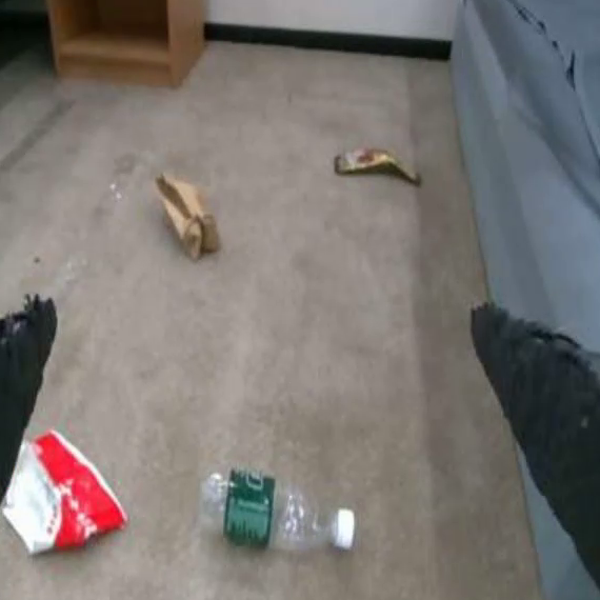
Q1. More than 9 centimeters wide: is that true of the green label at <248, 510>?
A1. no

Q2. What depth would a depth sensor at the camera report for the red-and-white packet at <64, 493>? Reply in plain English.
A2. Its depth is about 62.9 centimeters.

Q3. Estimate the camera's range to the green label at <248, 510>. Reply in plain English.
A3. That's 57.7 centimeters.

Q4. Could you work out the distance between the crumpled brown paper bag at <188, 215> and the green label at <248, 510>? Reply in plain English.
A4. Close to 53.2 centimeters.

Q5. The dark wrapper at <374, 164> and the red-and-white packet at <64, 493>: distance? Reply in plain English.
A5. Best guess: 88.8 centimeters.

